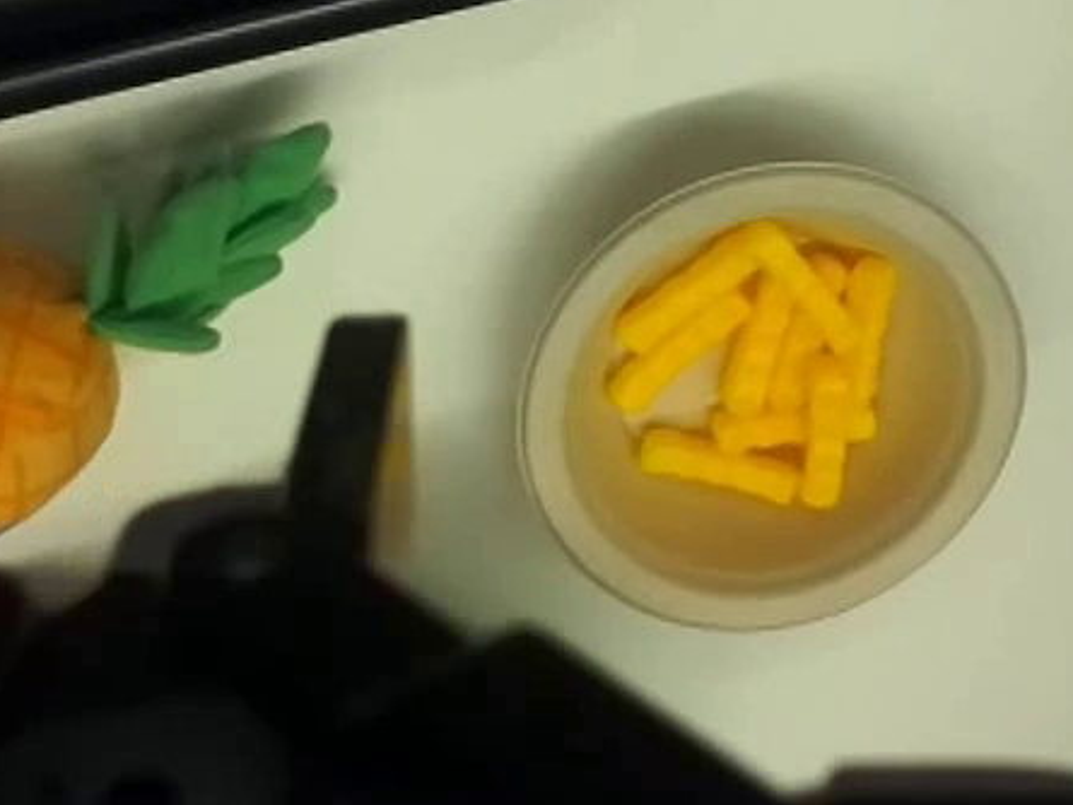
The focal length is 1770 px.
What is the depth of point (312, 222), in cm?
51.4
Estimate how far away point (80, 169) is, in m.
0.520
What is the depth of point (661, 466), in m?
0.581
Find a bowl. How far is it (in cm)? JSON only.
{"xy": [724, 560], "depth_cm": 58.0}
